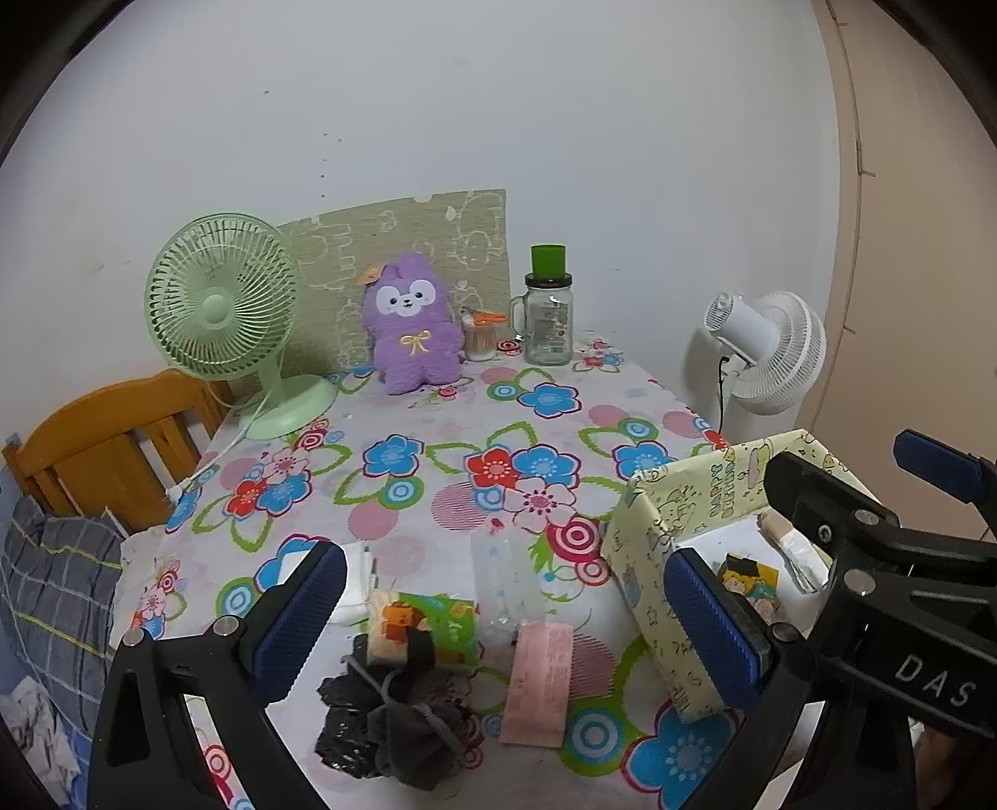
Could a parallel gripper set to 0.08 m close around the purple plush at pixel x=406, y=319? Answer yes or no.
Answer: no
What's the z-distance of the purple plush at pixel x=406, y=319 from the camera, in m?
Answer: 0.532 m
